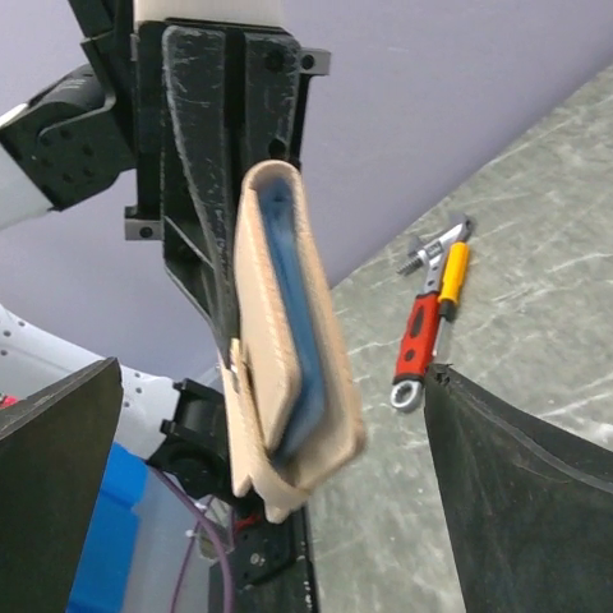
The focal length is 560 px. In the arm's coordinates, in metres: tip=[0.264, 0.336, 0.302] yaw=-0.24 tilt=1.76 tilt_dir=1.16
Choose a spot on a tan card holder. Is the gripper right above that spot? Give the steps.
Tan card holder: pixel (302, 478)
Spot straight below the gripper: (269, 373)
Gap right in the picture ~ -0.010 m, after correcting for the viewing angle (in raw pixels, the point is right of the landing spot)
Gap up in the picture ~ -0.015 m
Picture right, in the arm's axes = (cos(yaw), sin(yaw)) = (cos(-0.24), sin(-0.24)) = (0.971, -0.238)
Picture up, in the arm's axes = (-sin(yaw), cos(yaw)) = (0.238, 0.971)
Move = gap right * picture right + gap up * picture up = -0.010 * (0.971, -0.238) + (-0.015) * (0.238, 0.971) = (-0.013, -0.012) m
Goal = tip + move = (0.264, 0.336) + (-0.013, -0.012) = (0.251, 0.324) m
Length of the move = sqrt((-0.013)**2 + (-0.012)**2) = 0.018 m
Lined up (within 0.02 m)? 0.018 < 0.02, so yes
